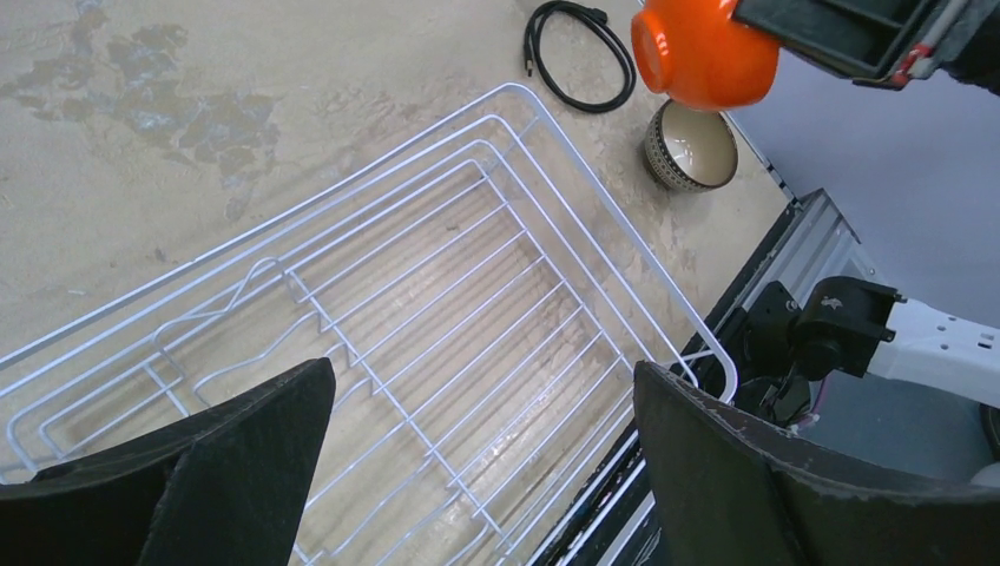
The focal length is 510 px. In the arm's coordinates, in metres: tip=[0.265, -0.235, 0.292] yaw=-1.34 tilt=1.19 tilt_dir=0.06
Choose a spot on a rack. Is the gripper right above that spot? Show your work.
Rack: pixel (477, 288)
Where the gripper would land: (350, 420)
Error right in the picture ≈ 0.100 m
Error up in the picture ≈ 0.120 m
Picture right, in the arm's axes = (cos(yaw), sin(yaw)) = (cos(-1.34), sin(-1.34)) = (0.229, -0.973)
Picture up, in the arm's axes = (-sin(yaw), cos(yaw)) = (0.973, 0.229)
Move = error right · picture right + error up · picture up = 0.100 · (0.229, -0.973) + 0.120 · (0.973, 0.229) = (0.140, -0.070) m
Target = tip + move = (0.265, -0.235) + (0.140, -0.070) = (0.405, -0.305) m
Length of the move = √(0.140² + (-0.070)²) = 0.157 m
Lined up (within 0.02 m)? 0.157 ≥ 0.02, so no
